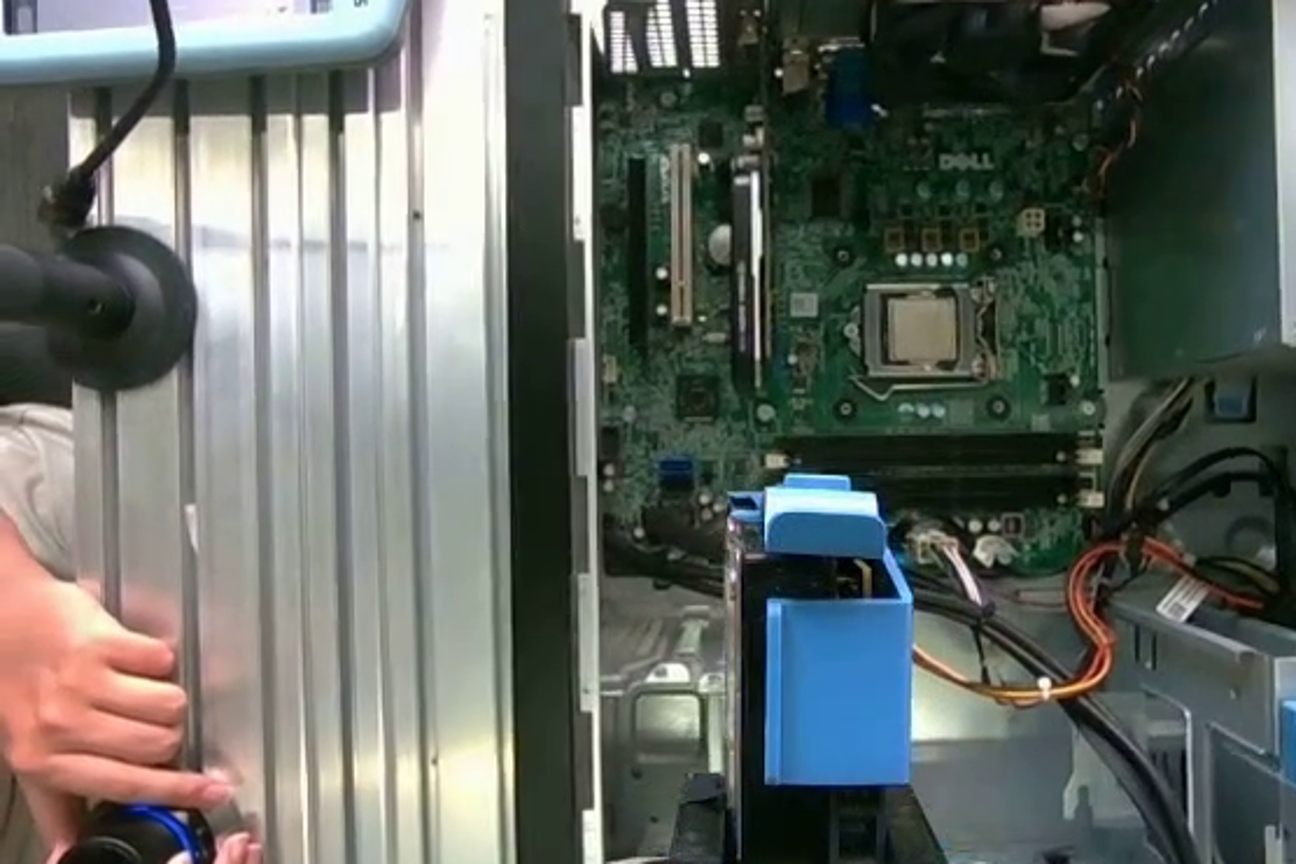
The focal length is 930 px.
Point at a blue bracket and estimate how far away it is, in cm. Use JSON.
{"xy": [835, 648], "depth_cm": 12.3}
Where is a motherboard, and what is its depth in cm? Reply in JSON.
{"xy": [856, 296], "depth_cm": 44.8}
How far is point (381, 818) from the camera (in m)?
0.464
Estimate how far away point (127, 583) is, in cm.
46.4
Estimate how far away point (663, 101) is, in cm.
44.8
